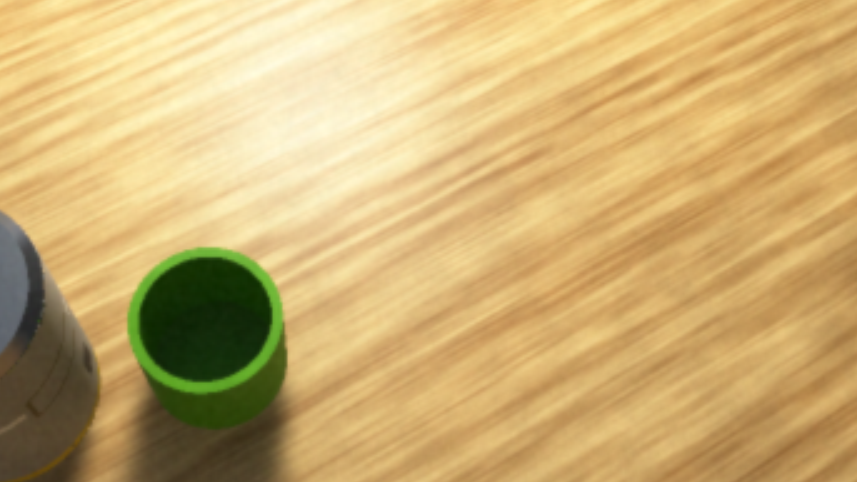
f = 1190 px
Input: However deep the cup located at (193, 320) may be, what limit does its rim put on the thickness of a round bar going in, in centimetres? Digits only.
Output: 5
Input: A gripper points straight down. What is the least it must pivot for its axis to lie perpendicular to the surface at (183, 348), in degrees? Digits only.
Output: 0
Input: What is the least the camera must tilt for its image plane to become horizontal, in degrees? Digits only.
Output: 24
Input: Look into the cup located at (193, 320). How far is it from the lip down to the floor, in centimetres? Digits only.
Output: 5
